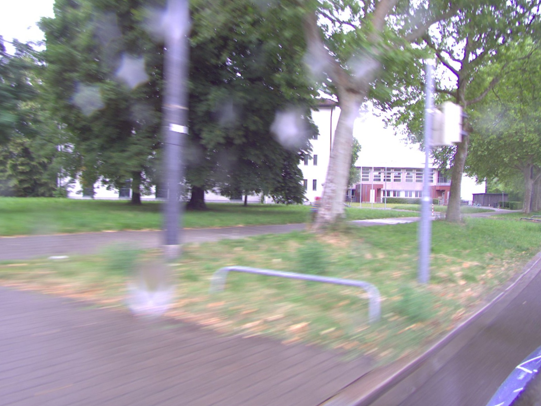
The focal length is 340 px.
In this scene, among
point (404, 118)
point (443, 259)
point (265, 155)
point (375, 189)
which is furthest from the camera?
point (375, 189)

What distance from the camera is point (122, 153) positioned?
43.1 feet

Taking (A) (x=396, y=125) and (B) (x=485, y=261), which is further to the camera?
(A) (x=396, y=125)

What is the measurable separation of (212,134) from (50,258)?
8.79m

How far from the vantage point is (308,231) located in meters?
8.95

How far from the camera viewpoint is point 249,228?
10.8 m

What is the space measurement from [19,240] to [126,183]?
797 cm

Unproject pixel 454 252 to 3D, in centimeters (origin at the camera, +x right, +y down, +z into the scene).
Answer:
(440, 113, 842)

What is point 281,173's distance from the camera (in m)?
20.1

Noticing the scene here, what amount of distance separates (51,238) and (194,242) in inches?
124

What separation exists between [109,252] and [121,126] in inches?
457

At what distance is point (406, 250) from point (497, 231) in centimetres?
834

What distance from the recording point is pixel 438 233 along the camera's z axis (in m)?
11.4

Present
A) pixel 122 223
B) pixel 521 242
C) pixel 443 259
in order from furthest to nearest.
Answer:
1. pixel 521 242
2. pixel 122 223
3. pixel 443 259

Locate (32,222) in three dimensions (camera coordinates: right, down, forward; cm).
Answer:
(-594, 48, 821)

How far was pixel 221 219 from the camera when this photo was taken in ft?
40.2

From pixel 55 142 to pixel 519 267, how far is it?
21612mm

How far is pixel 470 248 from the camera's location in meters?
9.30

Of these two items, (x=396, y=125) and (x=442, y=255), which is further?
(x=396, y=125)

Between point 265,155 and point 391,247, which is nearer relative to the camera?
point 391,247

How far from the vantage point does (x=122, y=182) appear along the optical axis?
1610 centimetres

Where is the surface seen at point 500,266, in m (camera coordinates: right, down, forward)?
(4.88, 1.31, 7.53)

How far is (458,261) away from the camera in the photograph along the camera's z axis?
288 inches
